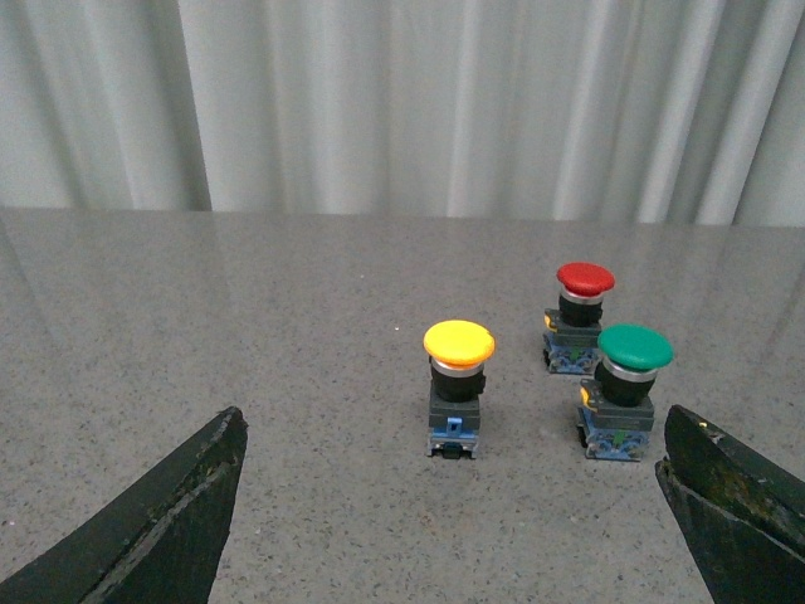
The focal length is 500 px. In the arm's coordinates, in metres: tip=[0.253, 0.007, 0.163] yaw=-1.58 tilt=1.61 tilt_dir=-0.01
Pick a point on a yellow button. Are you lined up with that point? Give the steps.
Yellow button: pixel (455, 389)
Going straight down, the gripper lands: below the picture
Gap right in the picture ≈ 0.023 m
Gap up in the picture ≈ 0.143 m
Picture right, in the arm's axes = (cos(yaw), sin(yaw)) = (cos(-1.58), sin(-1.58)) = (-0.009, -1.000)
Picture up, in the arm's axes = (-sin(yaw), cos(yaw)) = (1.000, -0.009)
Move = gap right * picture right + gap up * picture up = 0.023 * (-0.009, -1.000) + 0.143 * (1.000, -0.009) = (0.143, -0.024) m
Target = tip + move = (0.253, 0.007) + (0.143, -0.024) = (0.396, -0.017) m
Distance to move = sqrt(0.143^2 + (-0.024)^2) = 0.145 m
Lined up (within 0.02 m)? 0.145 >= 0.02, so no
